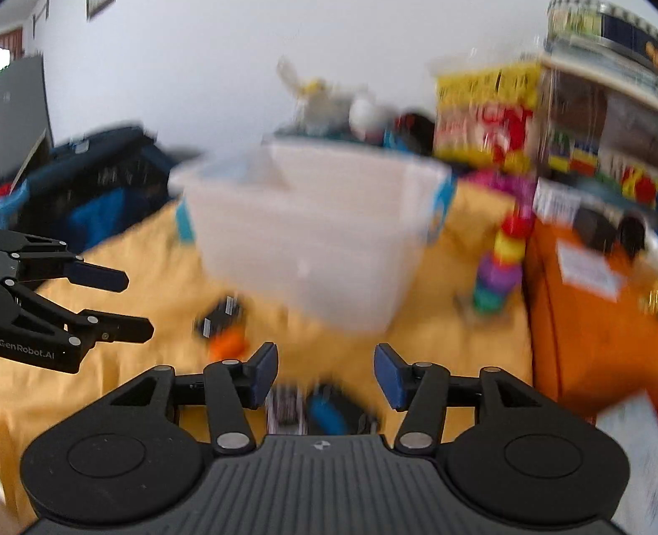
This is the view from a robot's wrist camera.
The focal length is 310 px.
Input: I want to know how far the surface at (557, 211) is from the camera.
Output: 0.319 metres
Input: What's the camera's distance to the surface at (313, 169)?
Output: 0.404 metres
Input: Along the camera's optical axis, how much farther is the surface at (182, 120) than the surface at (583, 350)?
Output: 0.789 metres
